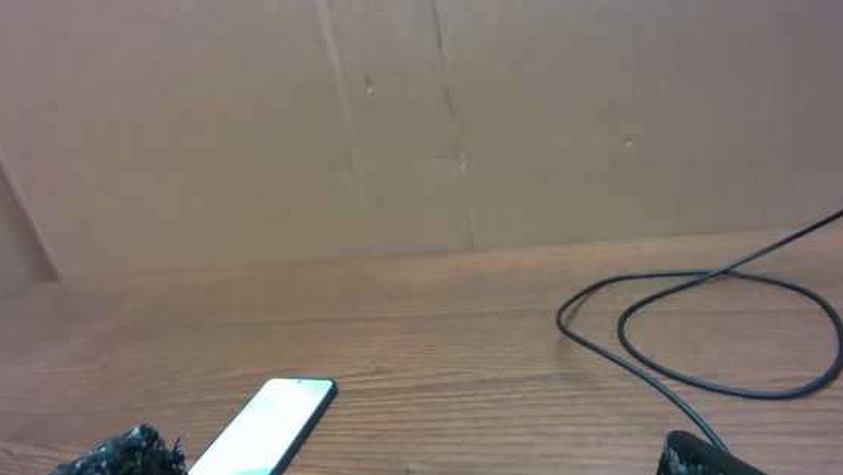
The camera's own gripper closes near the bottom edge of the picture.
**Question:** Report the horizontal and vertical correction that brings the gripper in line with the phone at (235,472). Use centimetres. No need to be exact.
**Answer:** 14 cm to the left, 21 cm down

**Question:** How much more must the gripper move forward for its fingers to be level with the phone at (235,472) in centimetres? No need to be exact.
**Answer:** 19 cm

